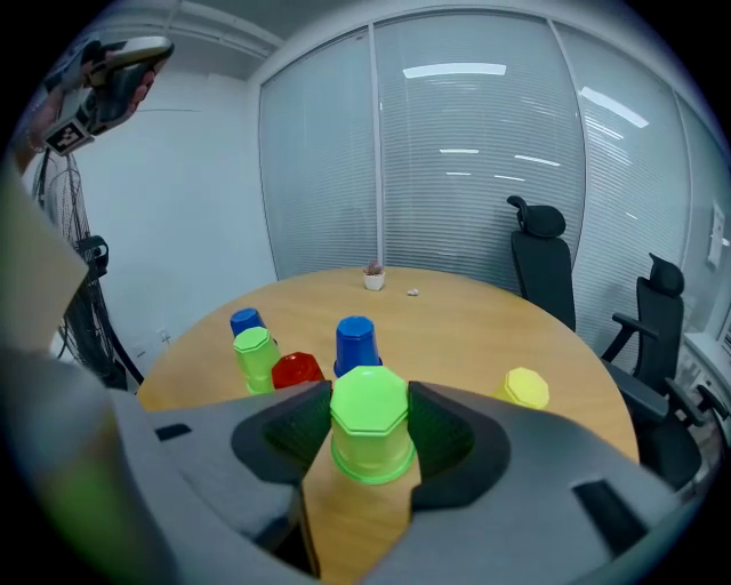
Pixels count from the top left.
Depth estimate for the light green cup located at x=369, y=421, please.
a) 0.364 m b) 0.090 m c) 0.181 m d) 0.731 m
b

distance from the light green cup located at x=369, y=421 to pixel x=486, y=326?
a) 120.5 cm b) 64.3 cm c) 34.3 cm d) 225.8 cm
c

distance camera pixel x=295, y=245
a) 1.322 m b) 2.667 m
a

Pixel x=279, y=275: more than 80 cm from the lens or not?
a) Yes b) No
a

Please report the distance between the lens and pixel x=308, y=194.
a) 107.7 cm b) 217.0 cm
a

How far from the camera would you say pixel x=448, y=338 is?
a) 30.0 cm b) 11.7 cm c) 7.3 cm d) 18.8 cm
a

